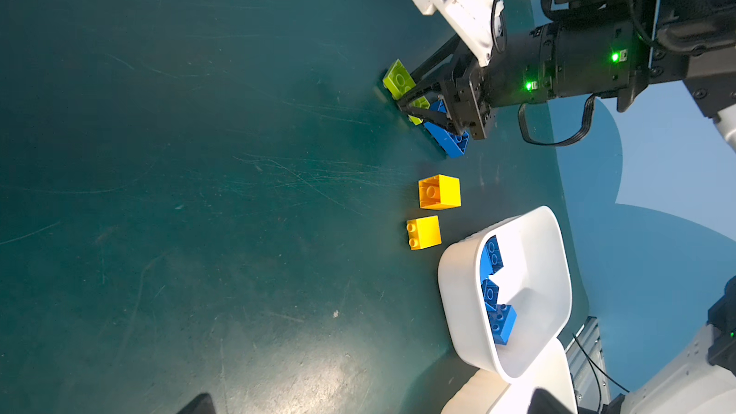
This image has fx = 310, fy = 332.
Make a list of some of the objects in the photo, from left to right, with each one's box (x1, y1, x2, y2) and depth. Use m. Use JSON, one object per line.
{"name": "yellow toy block", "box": [406, 216, 442, 250], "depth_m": 0.346}
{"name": "yellow toy block", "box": [418, 175, 461, 210], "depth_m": 0.351}
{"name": "white plastic bin", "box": [438, 206, 571, 382], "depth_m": 0.504}
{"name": "blue toy block", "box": [480, 237, 503, 278], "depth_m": 0.412}
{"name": "blue toy block", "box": [482, 278, 499, 311], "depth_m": 0.402}
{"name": "blue toy block", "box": [487, 304, 517, 345], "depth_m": 0.398}

